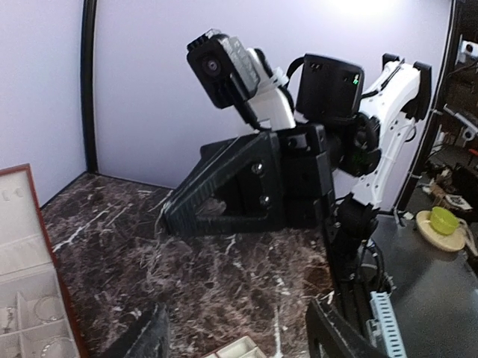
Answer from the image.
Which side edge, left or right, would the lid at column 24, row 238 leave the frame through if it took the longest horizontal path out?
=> right
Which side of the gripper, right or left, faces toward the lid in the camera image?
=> left
